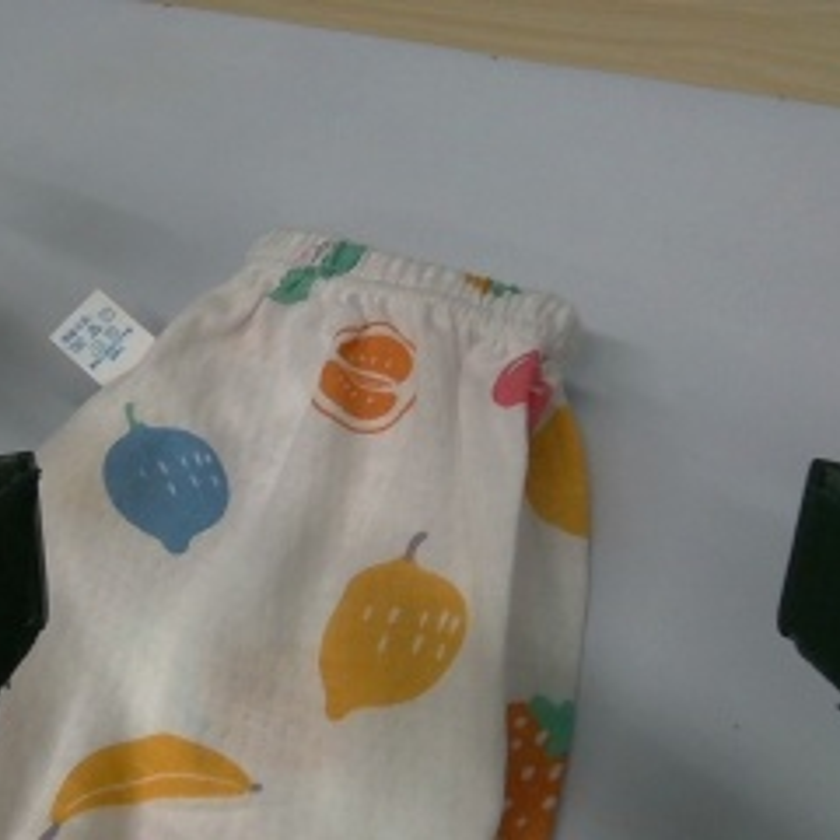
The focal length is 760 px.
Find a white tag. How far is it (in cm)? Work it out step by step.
Location: (103, 337)
Opposite edges: (81, 363), (128, 316)
Apparent size = sqrt((128 - 81)**2 + (363 - 316)**2) = 66 px
True size ~ 2.0 cm
Distance = focal length * true size / apparent size = 760 * 2.0 / 66 = 23.0 cm
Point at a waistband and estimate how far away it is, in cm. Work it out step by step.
Location: (313, 257)
Opposite edges: (249, 258), (575, 322)
Apparent size = sqrt((575 - 249)**2 + (322 - 258)**2) = 332 px
True size ~ 8.7 cm
Distance = focal length * true size / apparent size = 760 * 8.7 / 332 = 19.9 cm
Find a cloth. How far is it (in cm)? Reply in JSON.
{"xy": [295, 677], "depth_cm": 16.4}
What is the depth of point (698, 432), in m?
0.17
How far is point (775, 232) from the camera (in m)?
0.20
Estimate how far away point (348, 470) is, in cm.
17.0
